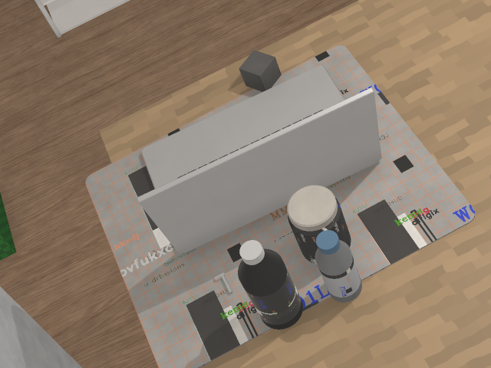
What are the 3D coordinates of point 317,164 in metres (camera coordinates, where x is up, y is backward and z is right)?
(0.029, -1.286, 0.105)

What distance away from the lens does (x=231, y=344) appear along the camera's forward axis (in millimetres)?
1252

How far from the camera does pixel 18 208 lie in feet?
9.28

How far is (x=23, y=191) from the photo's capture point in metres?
2.87

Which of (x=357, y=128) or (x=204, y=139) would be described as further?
(x=204, y=139)

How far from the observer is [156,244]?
1392 mm

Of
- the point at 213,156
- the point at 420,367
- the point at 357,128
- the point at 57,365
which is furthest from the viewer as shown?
the point at 57,365

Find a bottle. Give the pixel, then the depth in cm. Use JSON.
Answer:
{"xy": [269, 286], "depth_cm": 115.3}

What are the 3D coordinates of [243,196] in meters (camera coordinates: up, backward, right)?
(-0.018, -1.280, -0.003)

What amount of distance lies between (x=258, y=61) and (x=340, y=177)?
27.4 centimetres

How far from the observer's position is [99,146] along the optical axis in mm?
2890

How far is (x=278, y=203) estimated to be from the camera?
134.8 cm

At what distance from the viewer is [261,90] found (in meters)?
1.52

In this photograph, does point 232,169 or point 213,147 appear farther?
point 213,147

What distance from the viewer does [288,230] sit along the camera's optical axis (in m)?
1.34

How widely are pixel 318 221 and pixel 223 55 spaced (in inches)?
72.71

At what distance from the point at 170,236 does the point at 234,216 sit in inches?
4.01

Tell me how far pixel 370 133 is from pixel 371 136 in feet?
0.04
